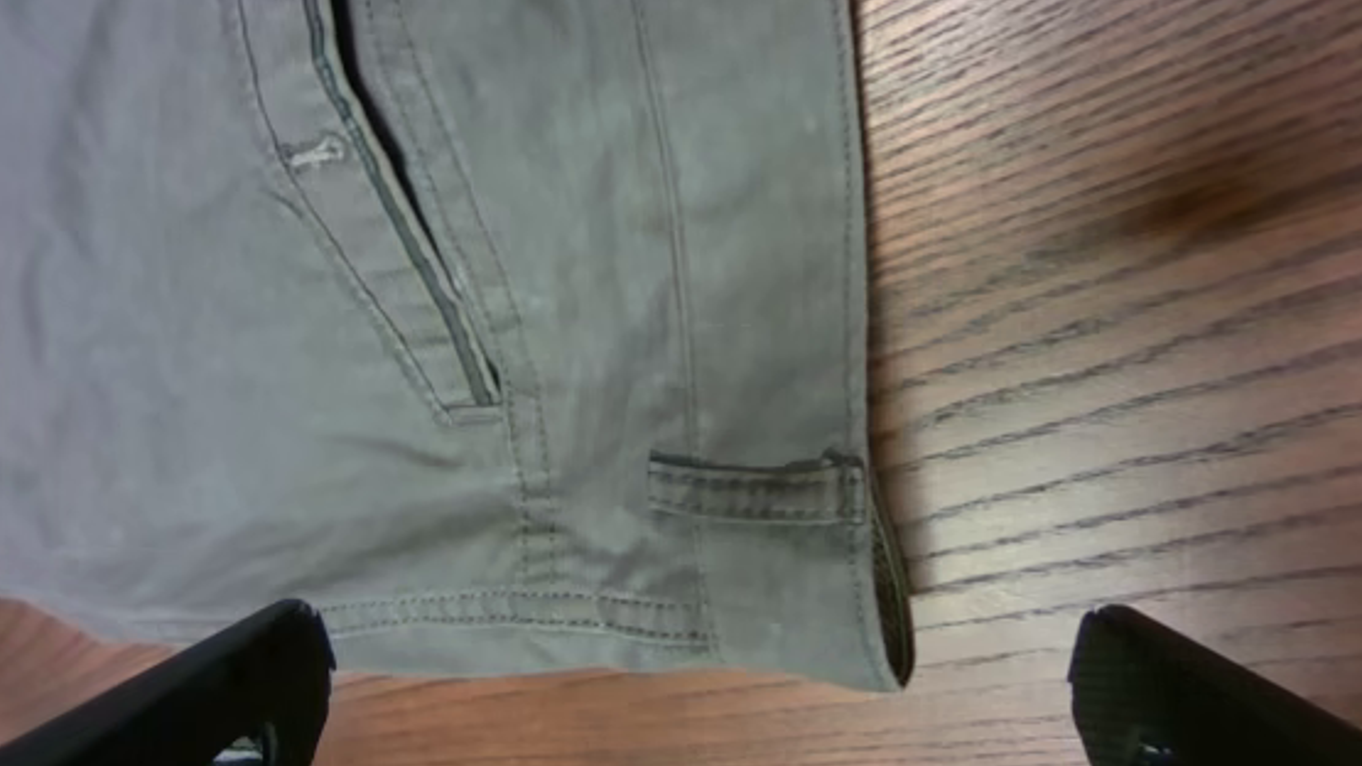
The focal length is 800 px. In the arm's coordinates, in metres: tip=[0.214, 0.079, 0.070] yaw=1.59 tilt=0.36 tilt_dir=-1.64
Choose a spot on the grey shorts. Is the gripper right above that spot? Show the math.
Grey shorts: at (393, 185)
Where the gripper would land: (835, 390)
Gap right in the image: about -0.110 m
Gap up in the image: about 0.032 m
Image right, in the arm's axes = (cos(yaw), sin(yaw)) = (cos(1.59), sin(1.59)) = (-0.019, 1.000)
Image up, in the arm's axes = (-sin(yaw), cos(yaw)) = (-1.000, -0.019)
Move = gap right * image right + gap up * image up = -0.110 * (-0.019, 1.000) + 0.032 * (-1.000, -0.019) = (-0.030, -0.111) m
Target = tip + move = (0.214, 0.079) + (-0.030, -0.111) = (0.184, -0.032) m
Distance to move = sqrt((-0.030)^2 + (-0.111)^2) = 0.115 m
Lined up (within 0.02 m)? 0.115 >= 0.02, so no
